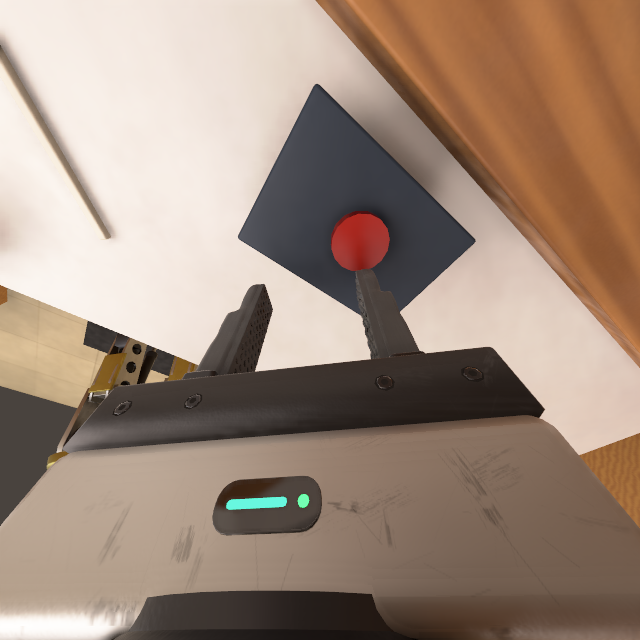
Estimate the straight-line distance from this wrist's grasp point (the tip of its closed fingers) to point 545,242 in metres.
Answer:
0.156

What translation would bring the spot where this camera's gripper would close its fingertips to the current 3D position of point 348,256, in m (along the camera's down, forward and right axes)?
(-0.022, 0.001, 0.023)

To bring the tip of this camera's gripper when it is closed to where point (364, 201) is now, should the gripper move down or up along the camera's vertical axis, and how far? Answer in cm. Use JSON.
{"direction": "up", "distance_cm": 5.2}

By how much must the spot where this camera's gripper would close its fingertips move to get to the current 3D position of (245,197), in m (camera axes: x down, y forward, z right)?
(-0.092, 0.065, -0.062)

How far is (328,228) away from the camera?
15.1 cm

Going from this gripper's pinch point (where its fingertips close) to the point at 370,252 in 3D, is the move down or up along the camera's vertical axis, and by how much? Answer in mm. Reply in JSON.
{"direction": "up", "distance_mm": 24}

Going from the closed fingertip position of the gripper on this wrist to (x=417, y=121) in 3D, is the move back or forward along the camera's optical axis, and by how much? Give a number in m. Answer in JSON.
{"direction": "forward", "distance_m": 0.036}

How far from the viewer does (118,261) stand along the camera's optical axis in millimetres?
250

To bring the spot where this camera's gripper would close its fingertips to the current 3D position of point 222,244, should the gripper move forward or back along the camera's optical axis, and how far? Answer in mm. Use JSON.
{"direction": "forward", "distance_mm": 90}

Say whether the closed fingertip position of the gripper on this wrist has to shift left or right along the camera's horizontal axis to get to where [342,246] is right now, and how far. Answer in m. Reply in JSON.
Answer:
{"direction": "right", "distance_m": 0.019}

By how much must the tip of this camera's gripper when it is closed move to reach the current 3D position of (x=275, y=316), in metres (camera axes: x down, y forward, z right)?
(0.014, 0.142, -0.050)

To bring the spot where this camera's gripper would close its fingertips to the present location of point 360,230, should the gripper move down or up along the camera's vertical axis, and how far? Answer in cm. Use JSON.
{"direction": "up", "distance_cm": 3.5}

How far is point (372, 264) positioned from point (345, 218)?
34mm

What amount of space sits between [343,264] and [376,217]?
0.111ft

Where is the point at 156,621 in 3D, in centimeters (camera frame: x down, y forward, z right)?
(3.9, 3.1, -2.1)

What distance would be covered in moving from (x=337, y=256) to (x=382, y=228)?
0.103 feet

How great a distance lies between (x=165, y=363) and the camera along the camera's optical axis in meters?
1.593

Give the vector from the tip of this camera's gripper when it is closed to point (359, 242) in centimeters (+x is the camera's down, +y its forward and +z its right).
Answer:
(-2.9, -0.4, 2.9)

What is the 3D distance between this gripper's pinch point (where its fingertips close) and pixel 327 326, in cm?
15.5

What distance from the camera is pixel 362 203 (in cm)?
14.3
